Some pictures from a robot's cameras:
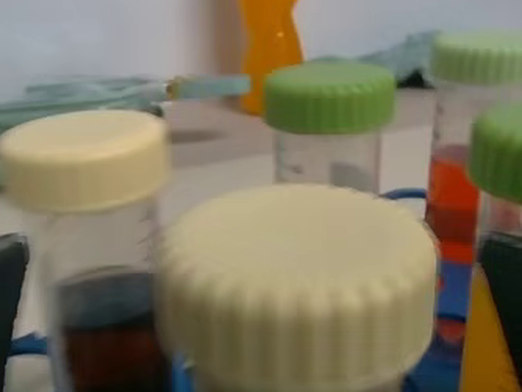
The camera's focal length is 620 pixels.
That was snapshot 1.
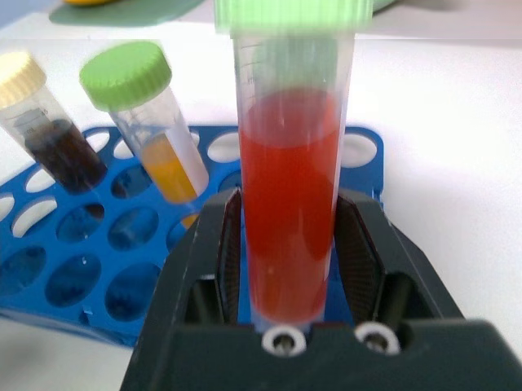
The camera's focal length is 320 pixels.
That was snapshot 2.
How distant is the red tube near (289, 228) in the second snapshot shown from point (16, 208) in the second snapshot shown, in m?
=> 0.191
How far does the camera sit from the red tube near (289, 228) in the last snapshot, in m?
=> 0.089
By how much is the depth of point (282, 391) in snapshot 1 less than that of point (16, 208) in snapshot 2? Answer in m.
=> 0.128
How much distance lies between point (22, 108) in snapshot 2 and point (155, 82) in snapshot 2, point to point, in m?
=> 0.075
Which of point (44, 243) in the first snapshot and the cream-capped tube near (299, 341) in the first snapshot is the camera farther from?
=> point (44, 243) in the first snapshot
